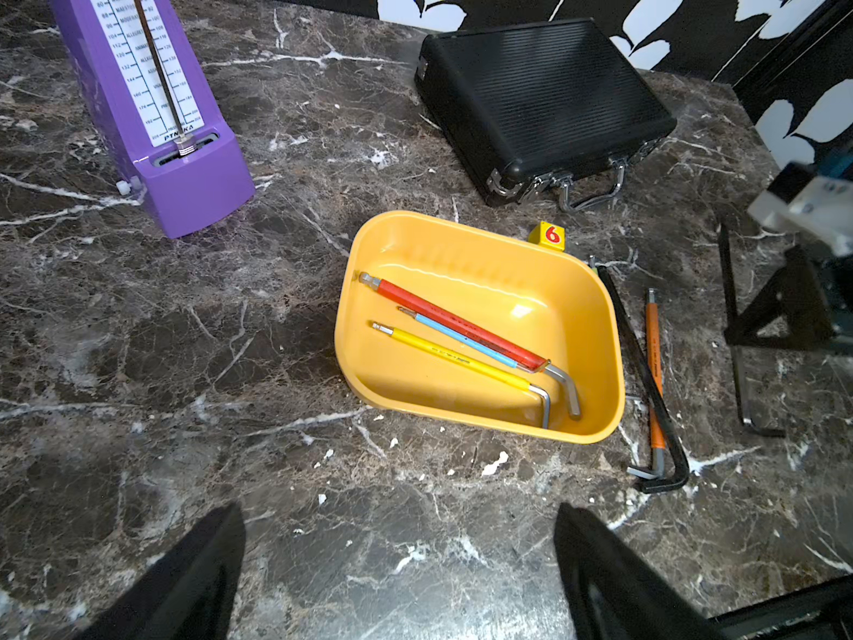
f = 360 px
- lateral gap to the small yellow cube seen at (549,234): Right by 15.4 cm.
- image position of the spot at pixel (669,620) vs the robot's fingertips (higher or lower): Lower.
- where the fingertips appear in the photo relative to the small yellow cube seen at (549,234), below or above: Below.
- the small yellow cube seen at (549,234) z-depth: 38.9 cm.
